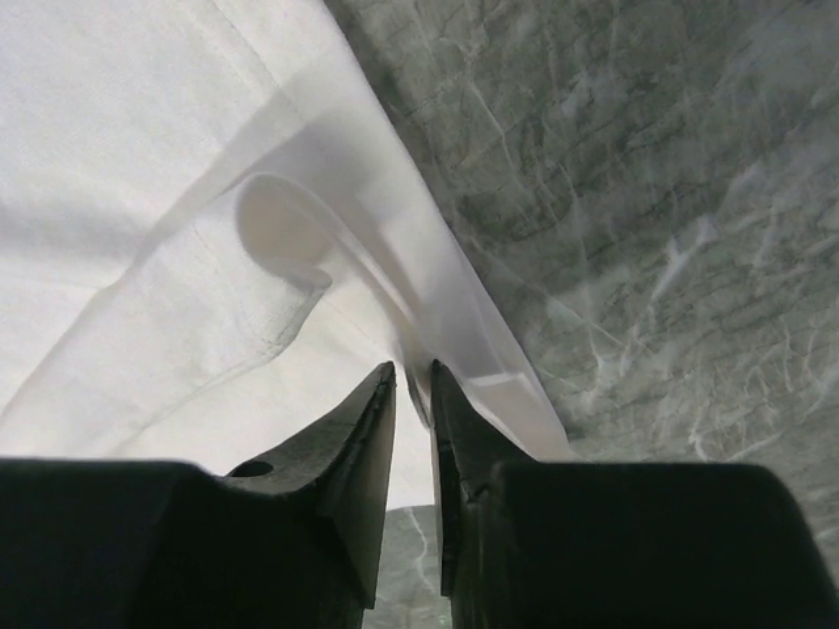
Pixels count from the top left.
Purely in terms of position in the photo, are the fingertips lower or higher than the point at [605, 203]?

lower

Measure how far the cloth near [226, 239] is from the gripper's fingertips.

about 6.3 cm

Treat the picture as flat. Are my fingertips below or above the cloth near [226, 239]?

below

